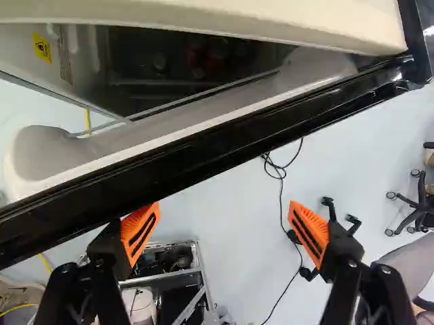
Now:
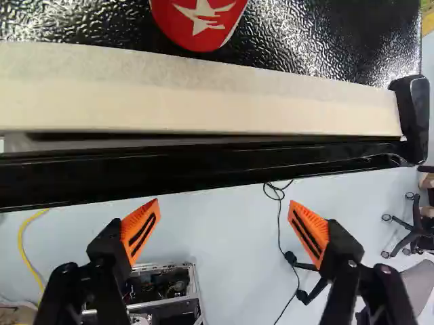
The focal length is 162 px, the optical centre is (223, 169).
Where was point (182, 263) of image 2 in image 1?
[185, 242]
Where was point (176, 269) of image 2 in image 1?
[179, 246]
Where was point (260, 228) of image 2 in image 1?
[262, 207]
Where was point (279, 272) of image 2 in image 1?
[281, 250]
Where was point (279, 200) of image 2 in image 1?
[281, 178]
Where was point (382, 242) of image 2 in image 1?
[386, 220]
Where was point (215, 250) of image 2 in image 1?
[217, 228]
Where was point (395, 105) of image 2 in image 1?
[397, 14]
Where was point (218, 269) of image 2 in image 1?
[221, 247]
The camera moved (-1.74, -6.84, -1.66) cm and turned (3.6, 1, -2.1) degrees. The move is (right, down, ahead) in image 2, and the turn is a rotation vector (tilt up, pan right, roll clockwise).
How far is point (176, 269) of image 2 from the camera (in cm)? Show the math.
In image 1: (179, 246)
Lens distortion: small
Without the rotation = (179, 246) rotated by (-3.6, -1, 2.1) degrees = (171, 258)
Disparity in y = 258 - 269 = -11 px
Pixels from centre = 258 - 169 = 89 px
Depth = (focal length * move down - pixels from centre * move ahead) / disparity = (162 * (-6.84) - 89 * (-1.66)) / (-11) = (-1108.08 - (-147.74)) / (-11) = -960.34 / (-11) = 87.3 cm
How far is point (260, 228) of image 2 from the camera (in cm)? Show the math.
In image 1: (262, 207)
Lens distortion: small
Without the rotation = (262, 207) rotated by (-3.6, -1, 2.1) degrees = (258, 219)
Disparity in y = 219 - 228 = -9 px, too small to triangulate
Depth by eye ≈ 111.0 cm
